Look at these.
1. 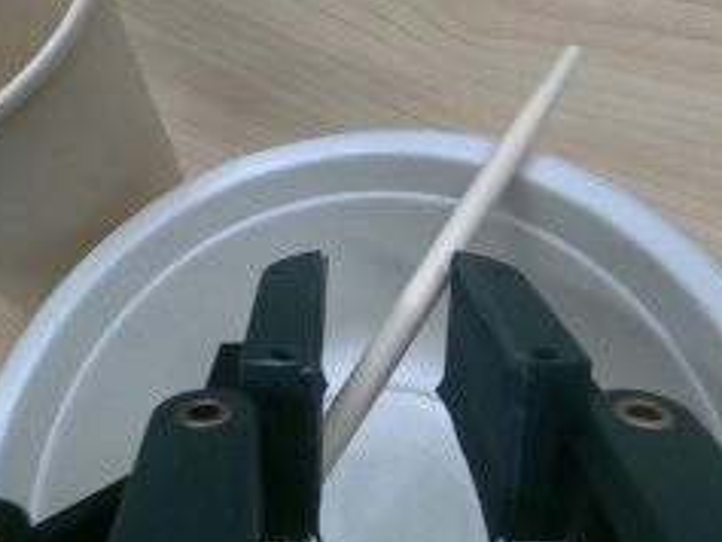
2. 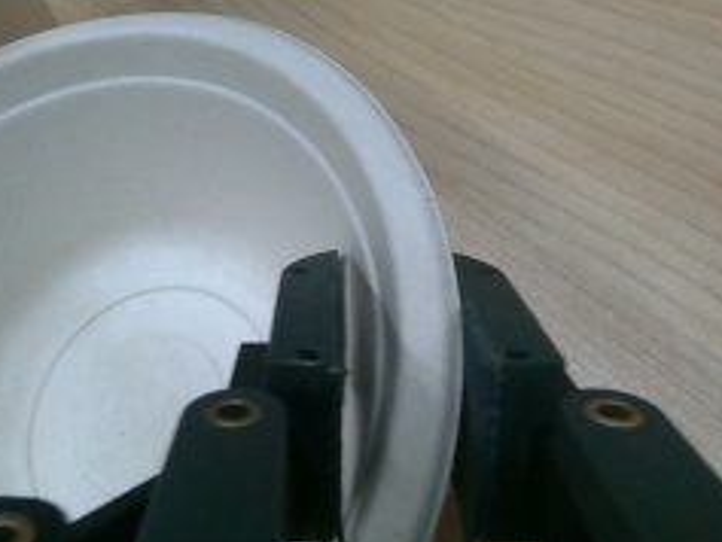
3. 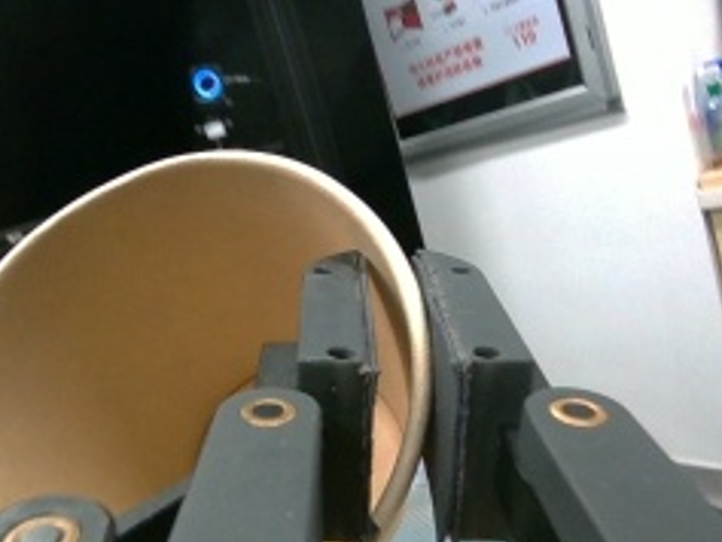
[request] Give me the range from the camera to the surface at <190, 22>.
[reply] 145.1 cm
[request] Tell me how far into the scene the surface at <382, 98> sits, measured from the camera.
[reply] 151.0 cm
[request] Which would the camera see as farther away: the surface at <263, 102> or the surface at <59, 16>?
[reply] the surface at <263, 102>
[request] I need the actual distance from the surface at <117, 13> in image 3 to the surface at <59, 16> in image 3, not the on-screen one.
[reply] 12.3 cm
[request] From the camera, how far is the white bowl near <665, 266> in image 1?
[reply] 11.0 cm
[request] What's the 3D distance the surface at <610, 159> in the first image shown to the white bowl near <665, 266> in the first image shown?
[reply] 7.4 cm
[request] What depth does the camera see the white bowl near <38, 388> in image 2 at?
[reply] 13.8 cm
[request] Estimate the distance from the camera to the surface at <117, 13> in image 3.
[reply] 133.9 cm
